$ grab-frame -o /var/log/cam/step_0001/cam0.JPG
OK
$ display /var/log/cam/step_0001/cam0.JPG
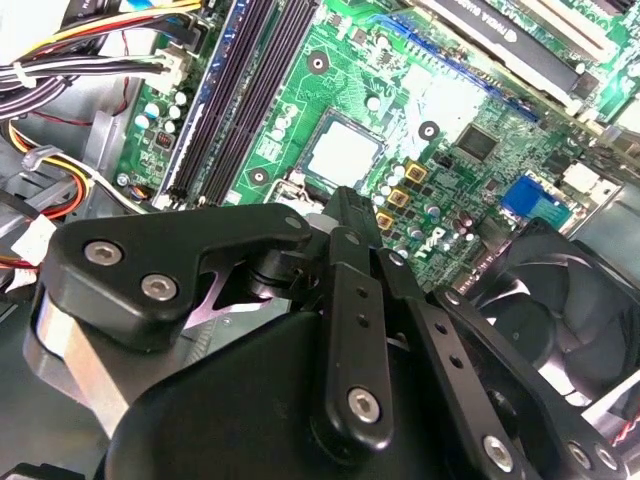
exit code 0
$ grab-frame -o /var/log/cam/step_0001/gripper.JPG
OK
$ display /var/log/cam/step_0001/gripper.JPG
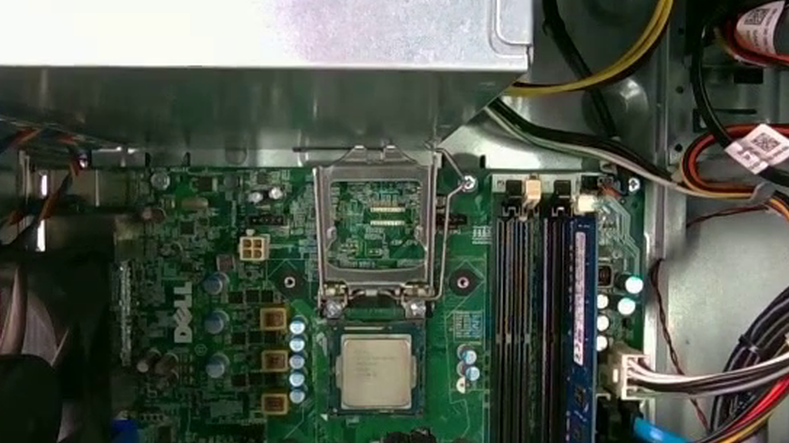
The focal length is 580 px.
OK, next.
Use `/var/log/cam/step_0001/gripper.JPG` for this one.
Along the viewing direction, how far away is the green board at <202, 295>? Approximately 9.9 inches.
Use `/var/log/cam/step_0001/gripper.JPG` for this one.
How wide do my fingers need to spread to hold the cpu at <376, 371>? Approximately 1.3 inches.
